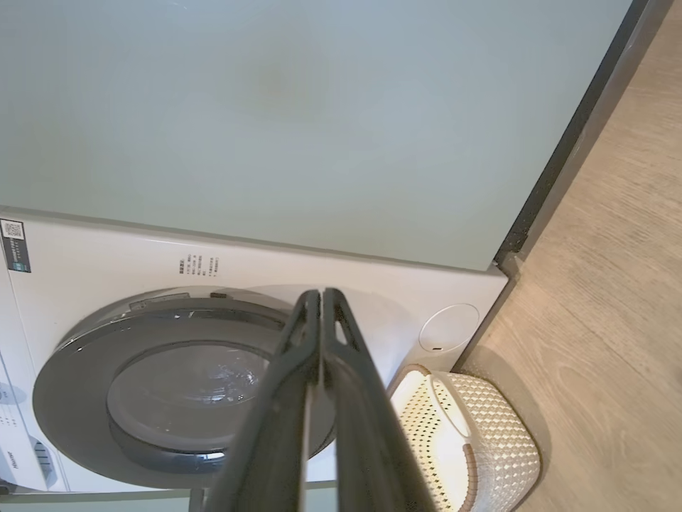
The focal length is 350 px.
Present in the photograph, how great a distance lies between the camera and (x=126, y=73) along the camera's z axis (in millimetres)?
286

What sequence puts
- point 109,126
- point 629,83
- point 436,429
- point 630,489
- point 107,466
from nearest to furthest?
1. point 109,126
2. point 630,489
3. point 629,83
4. point 107,466
5. point 436,429

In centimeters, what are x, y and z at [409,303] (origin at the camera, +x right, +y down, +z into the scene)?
(10.0, 7.1, 51.7)

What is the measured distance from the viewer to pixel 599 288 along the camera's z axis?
1.460ft

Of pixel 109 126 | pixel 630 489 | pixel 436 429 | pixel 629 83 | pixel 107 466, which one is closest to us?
pixel 109 126

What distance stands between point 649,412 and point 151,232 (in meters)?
0.575

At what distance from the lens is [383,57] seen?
33.5 centimetres

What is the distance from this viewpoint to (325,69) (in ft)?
1.073

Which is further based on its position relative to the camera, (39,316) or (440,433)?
(440,433)

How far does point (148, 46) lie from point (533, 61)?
0.384 m

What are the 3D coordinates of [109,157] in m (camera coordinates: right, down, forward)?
(-0.223, -0.094, 0.315)

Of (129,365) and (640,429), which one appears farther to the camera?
(129,365)

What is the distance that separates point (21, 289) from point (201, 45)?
0.334 metres

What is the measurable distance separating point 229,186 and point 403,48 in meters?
0.221

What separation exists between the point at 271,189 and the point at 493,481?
439 mm

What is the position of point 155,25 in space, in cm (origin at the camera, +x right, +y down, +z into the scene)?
(-15.6, -19.3, 27.5)

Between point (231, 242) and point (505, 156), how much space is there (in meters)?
0.346

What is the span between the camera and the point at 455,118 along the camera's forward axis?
385 millimetres

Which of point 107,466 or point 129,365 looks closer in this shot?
point 129,365

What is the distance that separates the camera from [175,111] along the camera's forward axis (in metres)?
0.311

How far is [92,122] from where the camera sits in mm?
297

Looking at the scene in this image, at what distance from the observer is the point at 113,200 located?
0.335 meters

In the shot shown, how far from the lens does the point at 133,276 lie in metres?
0.385
